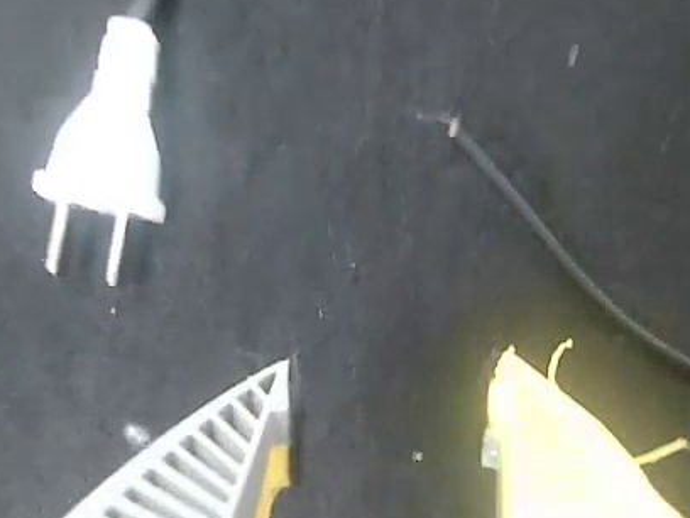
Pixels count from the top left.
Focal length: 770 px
Q: If I'm looking through this camera, how far away is pixel x=78, y=293?
A: 168 millimetres
Q: Pixel x=246, y=457 — depth?
A: 101 millimetres
Q: Figure out whether pixel x=124, y=78 or pixel x=521, y=501 is nearer the camera.
A: Pixel x=521, y=501
